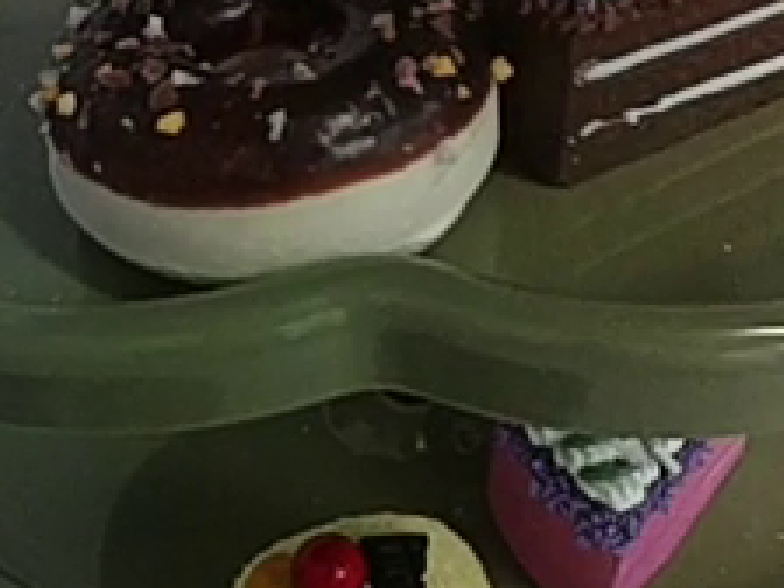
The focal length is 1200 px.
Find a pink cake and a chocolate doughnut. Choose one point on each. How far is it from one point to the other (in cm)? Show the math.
Pink cake: at (596, 512), depth ≈ 25.7 cm
Chocolate doughnut: at (260, 103), depth ≈ 15.0 cm
Difference in the image plane ≈ 9.7 cm
Depth difference = 25.7 - 15.0 = 10.7 cm
Total distance = √(difference in the image plane² + depth difference²) = √(9.7² + 10.7²) = 14.4 cm
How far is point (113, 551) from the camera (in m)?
0.303
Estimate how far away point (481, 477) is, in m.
0.306
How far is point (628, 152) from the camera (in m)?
0.176
